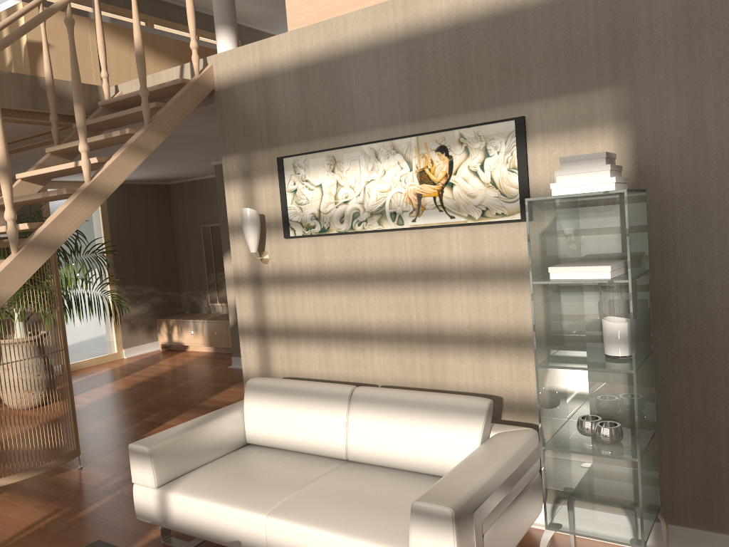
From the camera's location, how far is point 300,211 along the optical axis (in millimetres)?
3744

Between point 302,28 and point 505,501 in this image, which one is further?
point 302,28

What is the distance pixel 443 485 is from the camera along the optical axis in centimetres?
231

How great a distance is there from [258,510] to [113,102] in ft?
9.76

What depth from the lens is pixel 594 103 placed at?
279 centimetres

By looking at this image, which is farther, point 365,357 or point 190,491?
point 365,357

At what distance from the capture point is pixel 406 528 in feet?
7.87

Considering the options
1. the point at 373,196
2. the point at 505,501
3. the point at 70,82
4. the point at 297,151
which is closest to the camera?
the point at 505,501

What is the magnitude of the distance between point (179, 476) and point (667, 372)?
2342mm

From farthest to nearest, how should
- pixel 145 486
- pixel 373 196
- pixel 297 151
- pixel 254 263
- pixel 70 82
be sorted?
pixel 70 82, pixel 254 263, pixel 297 151, pixel 373 196, pixel 145 486

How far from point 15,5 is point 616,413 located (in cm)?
543

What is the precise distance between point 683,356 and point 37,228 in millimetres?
3066

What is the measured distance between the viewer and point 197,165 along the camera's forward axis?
24.4 ft

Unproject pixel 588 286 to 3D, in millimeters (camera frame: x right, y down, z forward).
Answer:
(927, 55, 2613)

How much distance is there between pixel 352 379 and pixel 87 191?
1.77 m

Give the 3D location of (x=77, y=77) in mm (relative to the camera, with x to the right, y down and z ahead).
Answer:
(-1485, -1010, 3263)

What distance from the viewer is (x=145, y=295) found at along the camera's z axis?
8942 mm

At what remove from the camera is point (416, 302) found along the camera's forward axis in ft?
11.1

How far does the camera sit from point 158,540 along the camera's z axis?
10.8ft

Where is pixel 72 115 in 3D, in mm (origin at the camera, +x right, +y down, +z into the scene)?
(-2025, -1095, 4385)

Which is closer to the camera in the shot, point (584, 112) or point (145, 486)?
point (584, 112)

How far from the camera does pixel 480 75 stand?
306cm

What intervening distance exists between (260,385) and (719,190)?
95.5 inches
